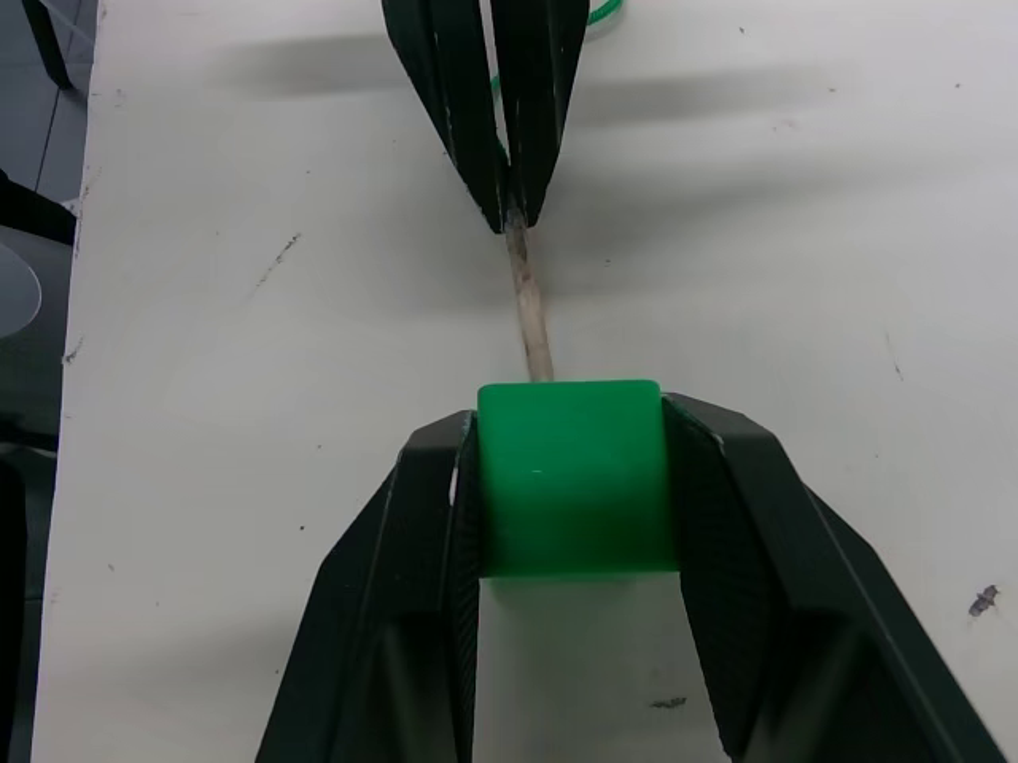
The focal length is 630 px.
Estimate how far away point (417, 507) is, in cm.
6.9
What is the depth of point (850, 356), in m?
0.131
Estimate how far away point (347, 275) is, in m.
0.134
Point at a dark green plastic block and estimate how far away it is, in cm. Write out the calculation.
Pixel: (575, 460)
Edges: (572, 383), (580, 575)
Apparent span = sqrt((580 - 572)^2 + (575 - 383)^2) = 192 px
Physical span ≈ 2.7 cm
Depth = focal length * physical span / apparent span = 630 * 2.7 / 192 = 8.9 cm
